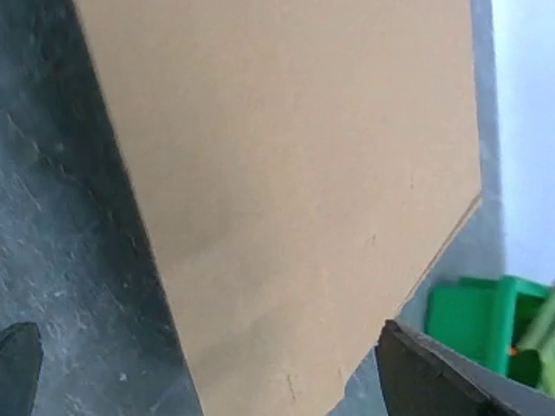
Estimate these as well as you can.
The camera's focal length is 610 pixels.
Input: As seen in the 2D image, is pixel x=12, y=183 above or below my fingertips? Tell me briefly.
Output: In the 2D image, pixel x=12, y=183 is above the fingertips.
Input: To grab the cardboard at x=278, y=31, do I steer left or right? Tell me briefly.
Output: To reach the cardboard at x=278, y=31, the hand has to go right.
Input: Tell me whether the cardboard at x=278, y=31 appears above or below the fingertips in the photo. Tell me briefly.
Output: The cardboard at x=278, y=31 appears above the fingertips in the photo.
